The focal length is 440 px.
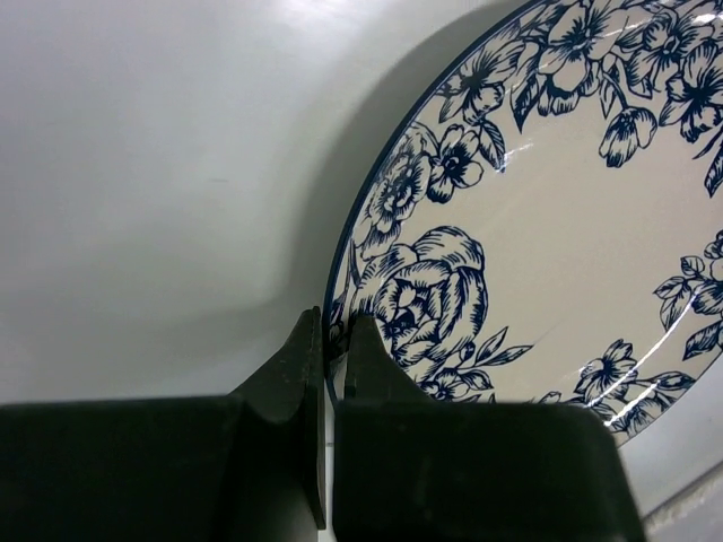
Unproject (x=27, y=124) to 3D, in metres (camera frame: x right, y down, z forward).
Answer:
(-0.083, -0.036, 0.107)

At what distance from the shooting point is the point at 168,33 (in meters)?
0.108

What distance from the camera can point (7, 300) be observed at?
12.3 centimetres

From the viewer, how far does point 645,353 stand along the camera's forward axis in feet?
0.685

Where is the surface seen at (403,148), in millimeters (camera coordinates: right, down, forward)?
(11, -36, 130)

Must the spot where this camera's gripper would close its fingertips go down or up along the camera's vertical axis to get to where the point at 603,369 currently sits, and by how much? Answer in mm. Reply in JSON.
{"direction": "down", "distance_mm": 27}

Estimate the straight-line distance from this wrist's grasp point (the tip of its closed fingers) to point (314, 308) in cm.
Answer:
1.2

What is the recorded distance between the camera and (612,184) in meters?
0.164

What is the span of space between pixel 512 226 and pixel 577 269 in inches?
1.61

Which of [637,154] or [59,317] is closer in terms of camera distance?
[59,317]

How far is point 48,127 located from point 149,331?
0.064 meters

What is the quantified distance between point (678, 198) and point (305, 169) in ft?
0.493

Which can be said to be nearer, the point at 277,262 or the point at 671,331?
the point at 277,262

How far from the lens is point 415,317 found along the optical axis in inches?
6.13

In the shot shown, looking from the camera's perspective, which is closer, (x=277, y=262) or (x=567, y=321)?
(x=277, y=262)

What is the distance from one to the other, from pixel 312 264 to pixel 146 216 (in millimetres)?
52

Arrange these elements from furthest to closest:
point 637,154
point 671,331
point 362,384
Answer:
point 671,331 → point 637,154 → point 362,384

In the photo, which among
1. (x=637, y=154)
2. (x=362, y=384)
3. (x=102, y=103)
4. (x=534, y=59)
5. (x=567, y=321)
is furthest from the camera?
(x=567, y=321)

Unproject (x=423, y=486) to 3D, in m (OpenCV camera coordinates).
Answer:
(0.004, 0.015, 0.030)

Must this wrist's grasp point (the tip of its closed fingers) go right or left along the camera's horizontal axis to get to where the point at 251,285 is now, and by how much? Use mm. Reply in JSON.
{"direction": "left", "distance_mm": 31}

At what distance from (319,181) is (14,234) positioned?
84 mm

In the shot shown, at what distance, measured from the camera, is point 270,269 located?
0.145 metres

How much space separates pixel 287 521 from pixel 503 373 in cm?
13.7

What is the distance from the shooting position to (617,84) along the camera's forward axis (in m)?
0.146

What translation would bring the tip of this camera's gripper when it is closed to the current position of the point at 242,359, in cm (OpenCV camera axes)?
(-3.7, 1.3, 0.7)

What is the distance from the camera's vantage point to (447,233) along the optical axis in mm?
148

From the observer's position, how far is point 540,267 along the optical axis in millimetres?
168
